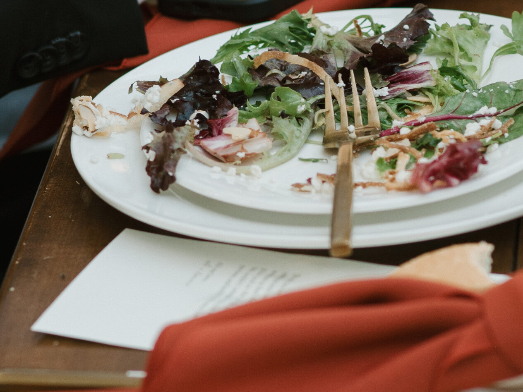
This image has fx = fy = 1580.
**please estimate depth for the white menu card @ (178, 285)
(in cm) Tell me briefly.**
The camera is 66.6 centimeters from the white menu card @ (178, 285).

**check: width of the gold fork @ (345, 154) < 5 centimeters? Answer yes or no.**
yes

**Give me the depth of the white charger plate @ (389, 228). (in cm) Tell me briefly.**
Approximately 66.3 centimeters.

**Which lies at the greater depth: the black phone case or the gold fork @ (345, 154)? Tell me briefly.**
the black phone case

